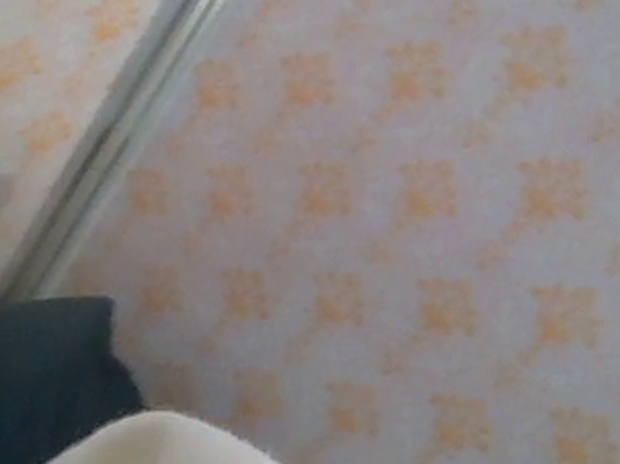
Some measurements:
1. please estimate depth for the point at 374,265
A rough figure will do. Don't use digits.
Six hundred sixty-six millimetres
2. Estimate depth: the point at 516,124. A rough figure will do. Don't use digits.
Six hundred eight millimetres
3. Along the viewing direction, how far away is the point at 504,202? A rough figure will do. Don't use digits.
Six hundred fifteen millimetres
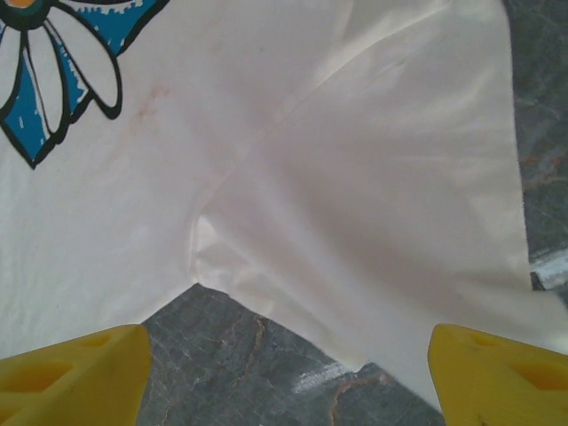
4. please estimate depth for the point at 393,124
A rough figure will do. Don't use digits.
One hundred seventy-five millimetres
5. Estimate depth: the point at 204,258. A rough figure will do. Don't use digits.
Two hundred twenty-nine millimetres
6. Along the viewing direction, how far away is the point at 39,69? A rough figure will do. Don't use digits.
Two hundred fifty-four millimetres
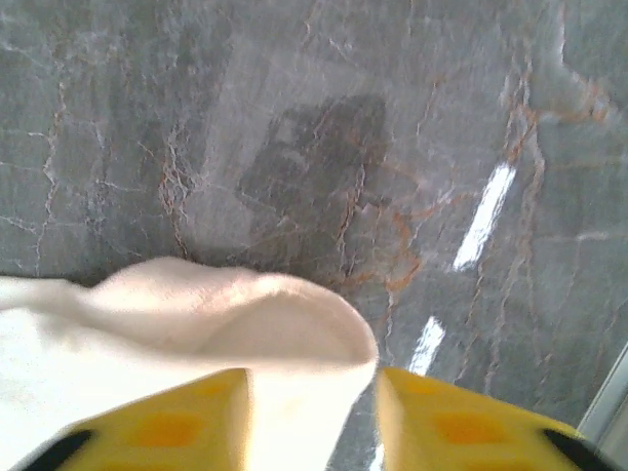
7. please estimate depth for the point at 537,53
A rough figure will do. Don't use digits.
One hundred fourteen millimetres
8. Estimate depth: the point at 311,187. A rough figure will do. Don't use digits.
One hundred twenty-six millimetres
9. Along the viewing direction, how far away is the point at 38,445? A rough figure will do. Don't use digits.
One hundred forty-eight millimetres
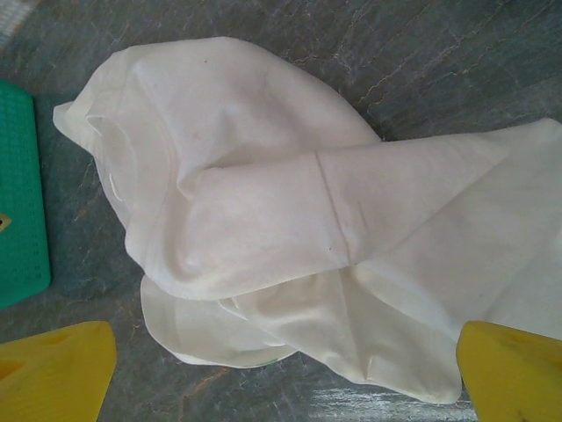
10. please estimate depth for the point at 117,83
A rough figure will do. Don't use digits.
Two hundred seventy-eight millimetres
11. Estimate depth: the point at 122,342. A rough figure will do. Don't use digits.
Three hundred eighty-nine millimetres
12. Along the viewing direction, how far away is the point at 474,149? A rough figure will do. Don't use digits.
One hundred sixty-eight millimetres
